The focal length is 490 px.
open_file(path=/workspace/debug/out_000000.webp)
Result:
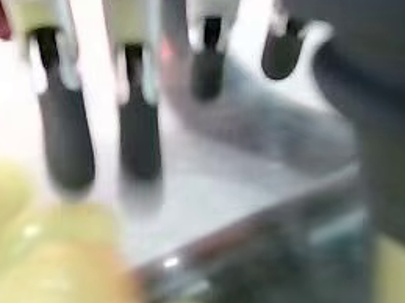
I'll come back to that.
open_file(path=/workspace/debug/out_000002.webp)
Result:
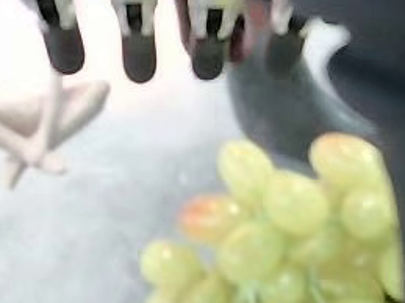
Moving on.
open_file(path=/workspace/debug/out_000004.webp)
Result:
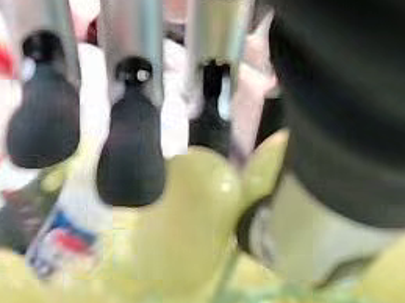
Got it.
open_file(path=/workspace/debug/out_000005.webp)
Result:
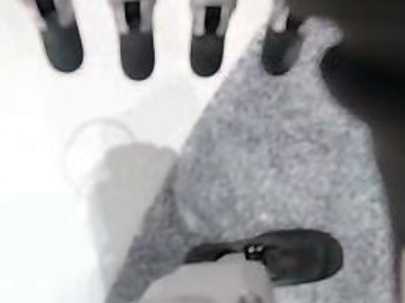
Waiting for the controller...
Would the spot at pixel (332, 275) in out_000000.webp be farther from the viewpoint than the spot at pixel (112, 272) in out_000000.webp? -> Yes
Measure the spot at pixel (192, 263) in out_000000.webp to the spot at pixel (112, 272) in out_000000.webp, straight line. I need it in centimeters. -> 5
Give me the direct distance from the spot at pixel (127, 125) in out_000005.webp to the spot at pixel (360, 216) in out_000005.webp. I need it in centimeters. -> 33
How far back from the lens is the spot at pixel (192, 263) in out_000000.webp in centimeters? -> 14
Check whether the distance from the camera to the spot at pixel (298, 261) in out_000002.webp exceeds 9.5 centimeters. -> Yes
